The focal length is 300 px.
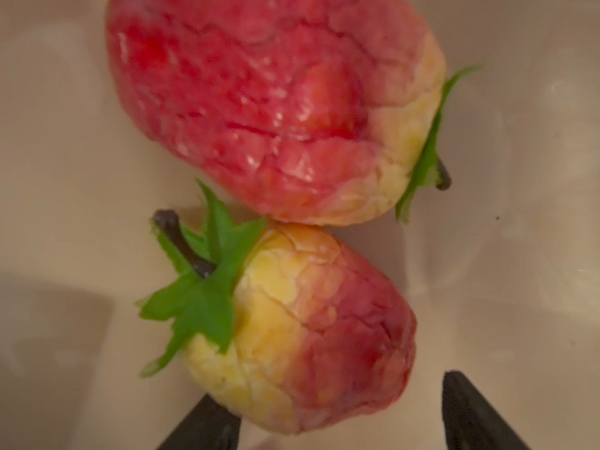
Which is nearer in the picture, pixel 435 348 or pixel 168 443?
pixel 168 443

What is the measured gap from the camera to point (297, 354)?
0.07 metres

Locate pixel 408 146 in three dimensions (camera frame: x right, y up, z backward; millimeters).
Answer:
(24, 16, -63)

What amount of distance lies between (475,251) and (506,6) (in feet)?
0.24

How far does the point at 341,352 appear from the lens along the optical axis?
0.229 feet

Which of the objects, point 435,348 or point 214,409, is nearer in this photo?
point 214,409

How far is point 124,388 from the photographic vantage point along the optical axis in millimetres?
112

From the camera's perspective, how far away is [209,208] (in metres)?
0.08

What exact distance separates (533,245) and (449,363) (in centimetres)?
5.6

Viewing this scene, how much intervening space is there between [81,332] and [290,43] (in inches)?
4.28

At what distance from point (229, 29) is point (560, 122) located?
0.10m

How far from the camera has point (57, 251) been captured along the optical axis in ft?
0.33

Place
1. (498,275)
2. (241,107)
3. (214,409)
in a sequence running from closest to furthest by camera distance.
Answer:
(241,107), (214,409), (498,275)

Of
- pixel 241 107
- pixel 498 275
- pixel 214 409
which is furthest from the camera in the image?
pixel 498 275

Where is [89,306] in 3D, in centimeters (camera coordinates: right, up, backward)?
(-6.7, -2.4, -10.6)

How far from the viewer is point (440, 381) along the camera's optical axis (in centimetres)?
12.0

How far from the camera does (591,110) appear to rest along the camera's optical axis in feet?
0.28

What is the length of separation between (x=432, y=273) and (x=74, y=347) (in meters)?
0.13

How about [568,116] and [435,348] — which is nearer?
[568,116]

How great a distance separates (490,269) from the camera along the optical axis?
0.11 m

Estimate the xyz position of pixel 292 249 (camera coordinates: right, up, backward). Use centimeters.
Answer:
(-0.1, -0.5, -6.9)

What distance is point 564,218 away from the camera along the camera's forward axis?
0.10 meters

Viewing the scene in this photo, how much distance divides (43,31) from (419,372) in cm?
15.0
